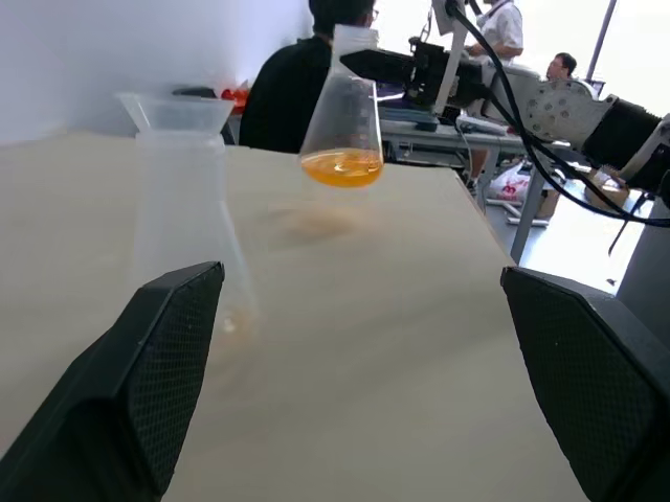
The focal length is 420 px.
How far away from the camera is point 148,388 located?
62 mm

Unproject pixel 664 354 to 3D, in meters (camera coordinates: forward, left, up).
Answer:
(0.061, -0.049, -0.015)

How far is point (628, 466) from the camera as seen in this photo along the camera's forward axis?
2.38 inches

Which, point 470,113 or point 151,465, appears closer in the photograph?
point 151,465

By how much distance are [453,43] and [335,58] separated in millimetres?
122

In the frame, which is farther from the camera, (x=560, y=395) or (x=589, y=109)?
(x=589, y=109)

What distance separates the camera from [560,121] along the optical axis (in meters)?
0.392

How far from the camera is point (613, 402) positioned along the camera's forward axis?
0.205ft

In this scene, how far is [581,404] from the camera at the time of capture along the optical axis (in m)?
0.069

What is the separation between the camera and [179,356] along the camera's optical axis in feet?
0.241

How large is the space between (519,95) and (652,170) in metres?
0.137

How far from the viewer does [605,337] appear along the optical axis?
0.214 ft

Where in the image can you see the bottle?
(180, 224)

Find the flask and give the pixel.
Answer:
(342, 126)

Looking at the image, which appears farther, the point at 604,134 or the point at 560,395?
the point at 604,134

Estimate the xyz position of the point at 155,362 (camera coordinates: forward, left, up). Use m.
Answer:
(0.064, 0.028, -0.017)

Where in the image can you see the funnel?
(176, 111)

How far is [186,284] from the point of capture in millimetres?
79

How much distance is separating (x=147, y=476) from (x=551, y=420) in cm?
7.2
